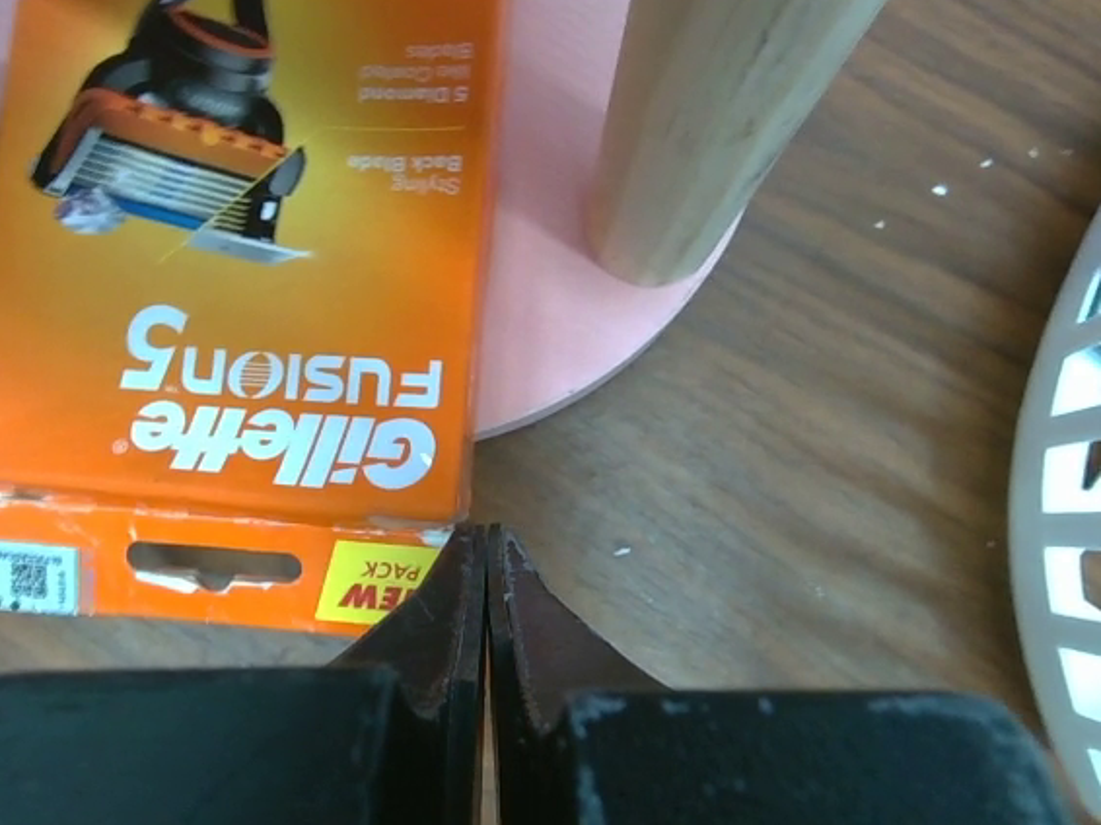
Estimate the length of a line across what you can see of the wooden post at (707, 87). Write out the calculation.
Actual size ~ 2.8 cm
Edges: (627, 33), (786, 141)
Size in pixels = sqrt((786 - 627)**2 + (141 - 33)**2) = 192 px
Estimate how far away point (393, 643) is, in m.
0.09
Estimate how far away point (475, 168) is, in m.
0.15
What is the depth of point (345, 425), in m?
0.14
